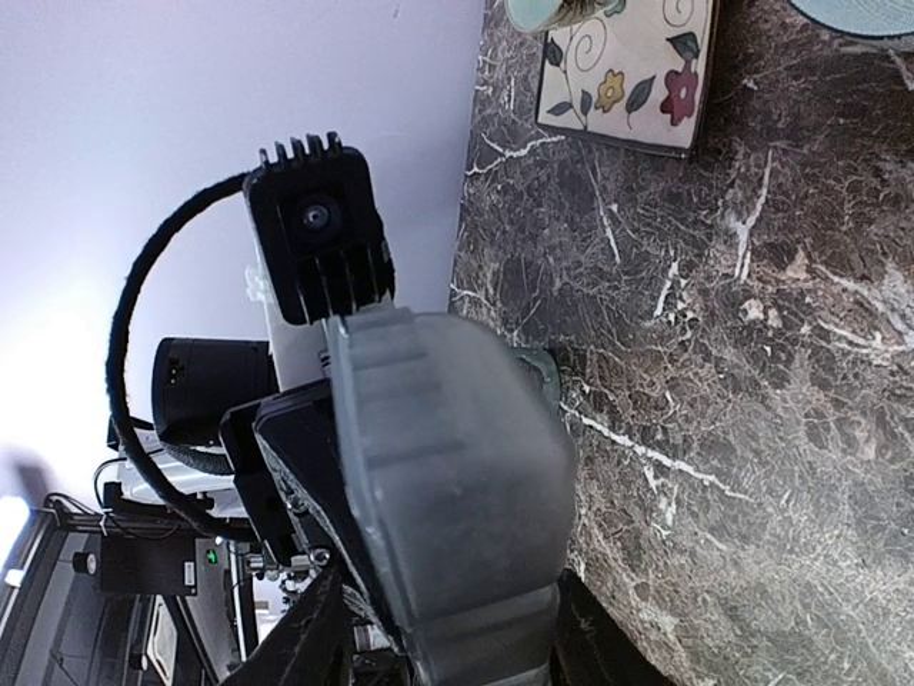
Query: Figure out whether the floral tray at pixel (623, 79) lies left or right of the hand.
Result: Right
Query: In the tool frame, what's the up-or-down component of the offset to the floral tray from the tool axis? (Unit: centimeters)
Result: Up: 12.7 centimetres
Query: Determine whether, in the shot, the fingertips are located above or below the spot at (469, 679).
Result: Above
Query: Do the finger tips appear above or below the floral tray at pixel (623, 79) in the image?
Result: Below
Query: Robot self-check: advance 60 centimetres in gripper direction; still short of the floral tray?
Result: No
